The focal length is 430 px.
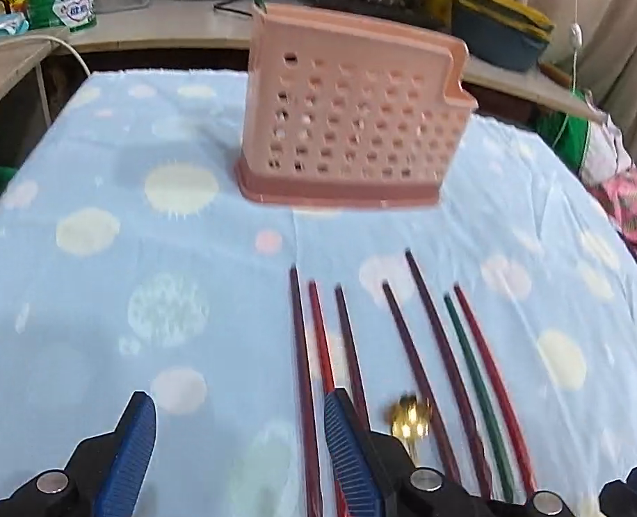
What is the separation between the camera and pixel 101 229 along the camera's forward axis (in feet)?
0.913

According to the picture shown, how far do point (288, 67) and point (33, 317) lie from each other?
230 millimetres

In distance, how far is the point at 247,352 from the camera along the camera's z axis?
239mm

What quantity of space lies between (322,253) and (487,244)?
156mm

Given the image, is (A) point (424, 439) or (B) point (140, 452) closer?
(B) point (140, 452)

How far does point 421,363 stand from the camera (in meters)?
0.256

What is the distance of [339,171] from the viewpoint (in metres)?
0.330

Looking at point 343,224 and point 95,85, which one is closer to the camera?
point 343,224

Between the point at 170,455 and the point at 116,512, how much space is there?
13.2 cm

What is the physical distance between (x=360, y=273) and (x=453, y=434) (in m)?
0.128

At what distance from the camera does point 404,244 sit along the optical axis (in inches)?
13.16

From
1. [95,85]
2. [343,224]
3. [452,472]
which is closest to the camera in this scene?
[452,472]

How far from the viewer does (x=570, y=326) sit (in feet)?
1.024

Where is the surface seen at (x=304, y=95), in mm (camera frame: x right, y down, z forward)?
(-7, -112, 279)

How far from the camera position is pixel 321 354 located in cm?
24.8

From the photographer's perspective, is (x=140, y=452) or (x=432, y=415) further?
(x=432, y=415)

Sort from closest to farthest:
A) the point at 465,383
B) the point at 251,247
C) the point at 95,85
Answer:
1. the point at 465,383
2. the point at 251,247
3. the point at 95,85

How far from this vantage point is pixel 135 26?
61.4 cm

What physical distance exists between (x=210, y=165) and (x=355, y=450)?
0.309 metres

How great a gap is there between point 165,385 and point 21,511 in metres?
0.165

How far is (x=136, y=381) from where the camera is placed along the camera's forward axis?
0.688ft

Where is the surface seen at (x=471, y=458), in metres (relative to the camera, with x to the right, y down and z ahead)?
(0.094, 0.113, 0.220)

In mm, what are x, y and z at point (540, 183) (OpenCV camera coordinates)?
(285, -97, 486)
